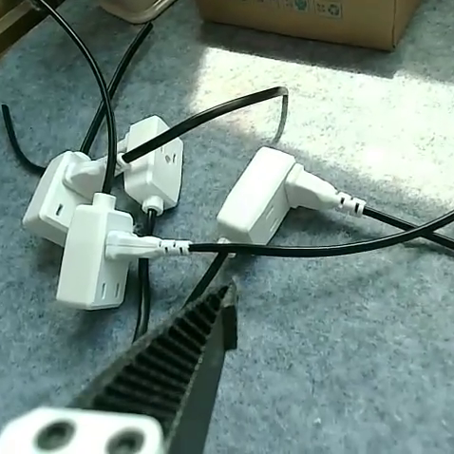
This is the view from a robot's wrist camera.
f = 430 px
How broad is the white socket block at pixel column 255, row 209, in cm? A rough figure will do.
3 centimeters wide.

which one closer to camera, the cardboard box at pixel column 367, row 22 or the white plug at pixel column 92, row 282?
The white plug, by the look of it.

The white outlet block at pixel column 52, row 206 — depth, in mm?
Its depth is about 225 millimeters.

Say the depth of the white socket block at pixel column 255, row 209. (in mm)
The camera is 198 millimeters from the white socket block at pixel column 255, row 209.

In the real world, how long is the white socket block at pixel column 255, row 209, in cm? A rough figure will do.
Around 5 centimeters long.

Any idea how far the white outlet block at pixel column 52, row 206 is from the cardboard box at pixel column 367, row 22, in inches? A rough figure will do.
I get 8 inches.

